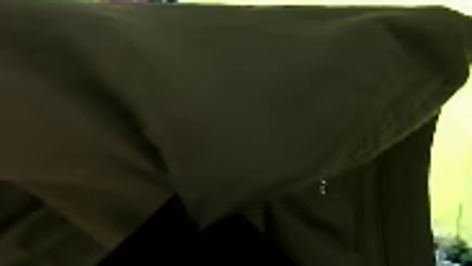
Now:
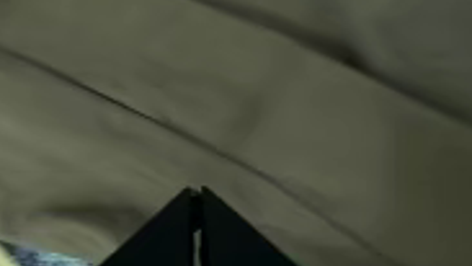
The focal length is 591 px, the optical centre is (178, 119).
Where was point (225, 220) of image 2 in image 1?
on the gripper
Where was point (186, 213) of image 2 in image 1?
on the gripper
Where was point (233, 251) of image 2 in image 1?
on the gripper
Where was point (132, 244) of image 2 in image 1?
on the gripper
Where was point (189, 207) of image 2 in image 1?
on the gripper
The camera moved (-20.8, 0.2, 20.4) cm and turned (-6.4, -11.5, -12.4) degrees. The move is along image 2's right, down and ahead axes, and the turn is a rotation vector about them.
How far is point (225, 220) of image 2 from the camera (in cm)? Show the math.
In image 1: it moves with the camera, so can't triangulate
Depth by eye ≈ 16.4 cm
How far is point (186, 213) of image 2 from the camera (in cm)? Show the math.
In image 1: it moves with the camera, so can't triangulate
Depth by eye ≈ 17.8 cm
